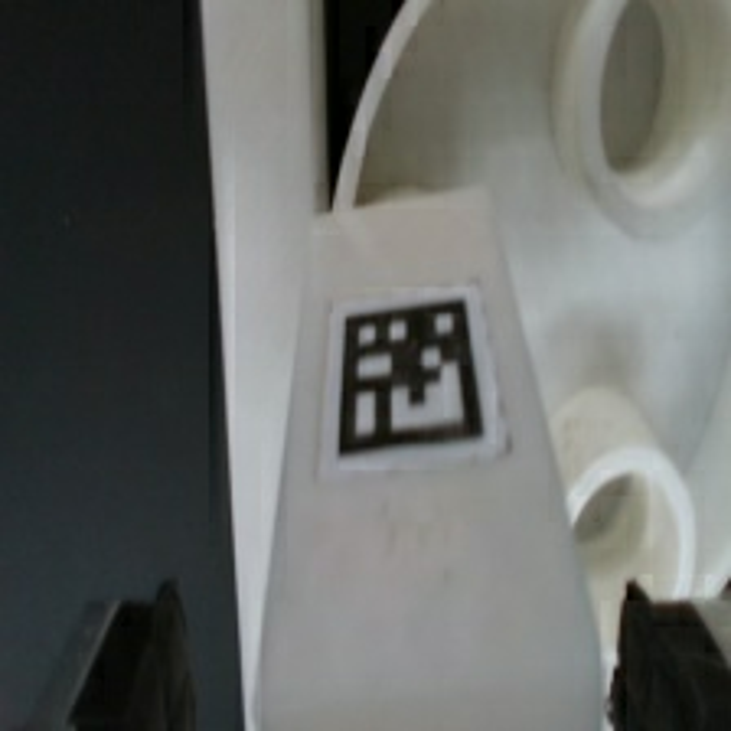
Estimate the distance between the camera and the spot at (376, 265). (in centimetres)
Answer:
9.5cm
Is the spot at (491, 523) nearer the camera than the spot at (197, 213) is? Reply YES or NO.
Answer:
YES
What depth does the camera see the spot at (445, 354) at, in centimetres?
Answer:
7.9cm
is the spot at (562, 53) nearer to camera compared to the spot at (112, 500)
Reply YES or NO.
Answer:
YES
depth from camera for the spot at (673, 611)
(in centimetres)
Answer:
7.3cm
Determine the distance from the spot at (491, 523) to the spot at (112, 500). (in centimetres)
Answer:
12.5cm
